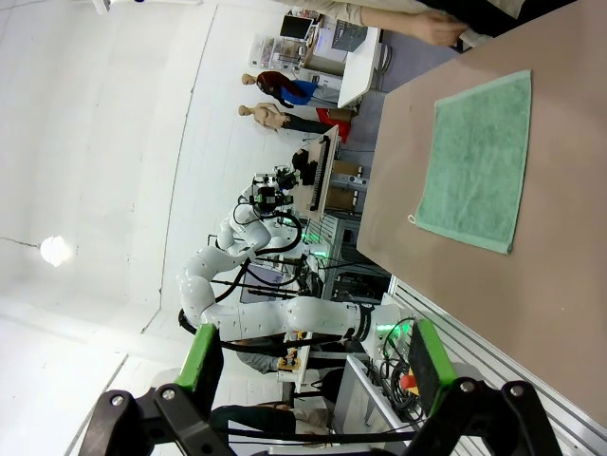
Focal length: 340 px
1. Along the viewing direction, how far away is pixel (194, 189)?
5.17 m
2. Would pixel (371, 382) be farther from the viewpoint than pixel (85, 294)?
No
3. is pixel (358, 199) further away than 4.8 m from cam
No
